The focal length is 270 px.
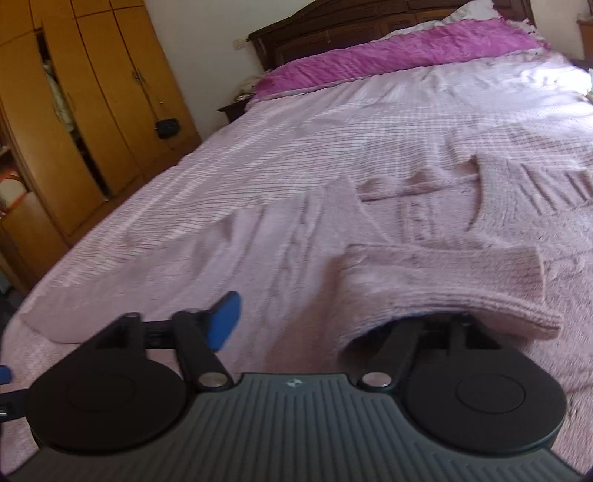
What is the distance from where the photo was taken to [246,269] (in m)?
0.23

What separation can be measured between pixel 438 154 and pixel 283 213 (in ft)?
0.64

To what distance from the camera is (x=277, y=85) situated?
1.30 m

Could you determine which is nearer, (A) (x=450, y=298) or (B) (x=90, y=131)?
(A) (x=450, y=298)

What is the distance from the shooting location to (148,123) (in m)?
1.98

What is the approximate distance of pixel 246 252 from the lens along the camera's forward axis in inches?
9.99

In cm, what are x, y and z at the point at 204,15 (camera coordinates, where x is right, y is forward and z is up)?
(-76.6, 170.5, 183.6)

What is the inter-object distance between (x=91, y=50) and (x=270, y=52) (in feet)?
4.80

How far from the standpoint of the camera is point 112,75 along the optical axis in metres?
1.58

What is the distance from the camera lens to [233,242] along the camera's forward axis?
27.0 cm

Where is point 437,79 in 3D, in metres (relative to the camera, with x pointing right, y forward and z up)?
(0.450, 0.697, 0.488)

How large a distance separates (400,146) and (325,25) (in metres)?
1.76

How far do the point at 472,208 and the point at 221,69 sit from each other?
2417 mm

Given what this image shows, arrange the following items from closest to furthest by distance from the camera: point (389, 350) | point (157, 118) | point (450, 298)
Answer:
point (389, 350) → point (450, 298) → point (157, 118)

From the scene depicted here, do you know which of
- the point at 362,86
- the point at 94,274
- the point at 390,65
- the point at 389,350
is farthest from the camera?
the point at 390,65

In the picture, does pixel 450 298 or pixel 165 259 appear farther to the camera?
pixel 165 259

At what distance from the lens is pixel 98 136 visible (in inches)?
61.48

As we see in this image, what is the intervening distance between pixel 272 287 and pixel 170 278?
0.12 m

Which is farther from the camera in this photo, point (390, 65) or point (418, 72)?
point (390, 65)

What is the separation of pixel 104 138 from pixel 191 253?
2.00m

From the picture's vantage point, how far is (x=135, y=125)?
1859 mm

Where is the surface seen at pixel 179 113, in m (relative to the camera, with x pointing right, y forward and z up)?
(-1.091, 2.265, 1.121)

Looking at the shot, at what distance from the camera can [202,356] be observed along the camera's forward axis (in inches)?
2.67
